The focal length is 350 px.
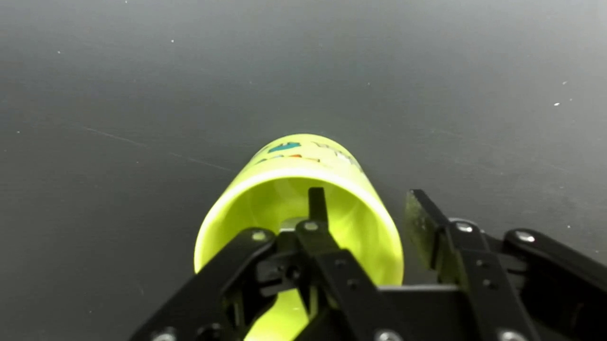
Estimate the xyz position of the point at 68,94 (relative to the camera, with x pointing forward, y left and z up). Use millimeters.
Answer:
(219, 149, 49)

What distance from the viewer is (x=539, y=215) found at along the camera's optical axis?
0.234 metres

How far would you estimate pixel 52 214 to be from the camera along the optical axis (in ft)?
0.792

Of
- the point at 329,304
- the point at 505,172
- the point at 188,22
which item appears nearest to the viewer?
the point at 329,304

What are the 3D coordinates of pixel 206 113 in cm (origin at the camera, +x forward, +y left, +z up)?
(22.1, 6.3, 3.7)

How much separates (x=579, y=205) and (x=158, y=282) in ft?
0.972

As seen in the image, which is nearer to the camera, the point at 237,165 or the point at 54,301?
the point at 237,165

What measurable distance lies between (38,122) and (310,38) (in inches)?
7.18

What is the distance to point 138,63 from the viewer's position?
0.213 meters

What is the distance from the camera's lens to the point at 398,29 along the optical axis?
0.205 metres

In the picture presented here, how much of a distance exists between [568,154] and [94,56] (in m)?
0.303

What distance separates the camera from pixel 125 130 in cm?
22.4

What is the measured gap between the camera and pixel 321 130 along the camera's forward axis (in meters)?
0.222

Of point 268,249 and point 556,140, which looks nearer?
point 268,249

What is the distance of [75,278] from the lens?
0.255 m

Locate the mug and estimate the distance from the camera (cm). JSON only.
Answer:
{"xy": [313, 165], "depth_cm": 13.8}

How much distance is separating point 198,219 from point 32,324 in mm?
161

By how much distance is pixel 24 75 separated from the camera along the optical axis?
0.217 m
